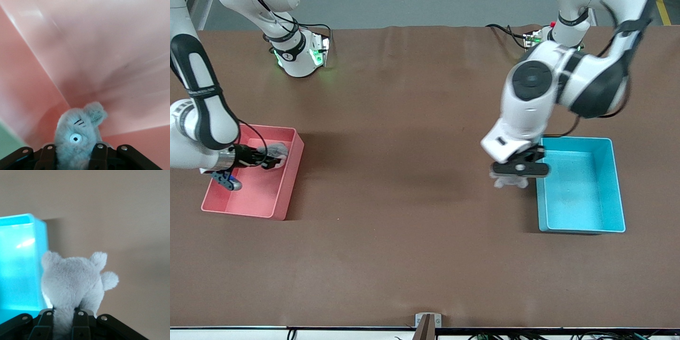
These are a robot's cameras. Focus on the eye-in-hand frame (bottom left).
Camera distance of the point at (139, 285)? -> 414 millimeters.
Distance from the point at (62, 326) to the point at (139, 285)? -> 359 millimeters.
From this vantage point, how far off is the grey plush toy at (73, 283)? -> 131 millimeters.
